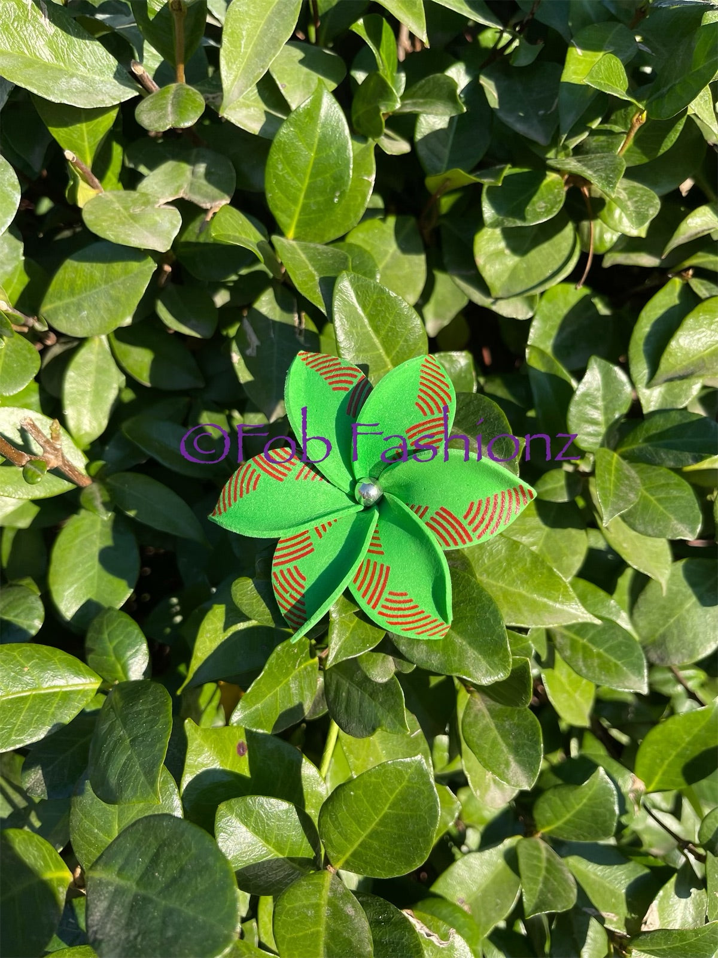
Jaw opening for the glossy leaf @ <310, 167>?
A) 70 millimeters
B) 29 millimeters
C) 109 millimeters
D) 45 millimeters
B
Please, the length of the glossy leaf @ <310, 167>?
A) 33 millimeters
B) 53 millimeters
B
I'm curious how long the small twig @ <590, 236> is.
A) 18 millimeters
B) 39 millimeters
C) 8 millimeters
B
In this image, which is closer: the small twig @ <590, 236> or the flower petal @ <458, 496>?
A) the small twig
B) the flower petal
B
